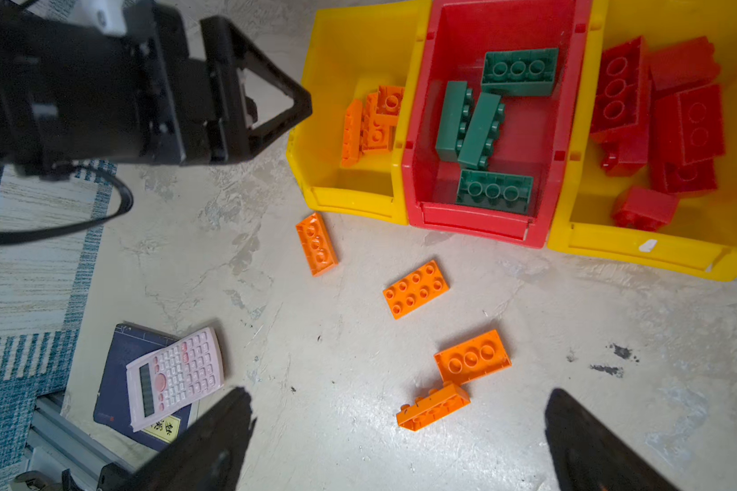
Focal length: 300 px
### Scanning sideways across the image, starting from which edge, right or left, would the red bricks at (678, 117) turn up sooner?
right

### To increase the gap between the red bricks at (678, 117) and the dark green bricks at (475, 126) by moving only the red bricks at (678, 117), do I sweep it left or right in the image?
right

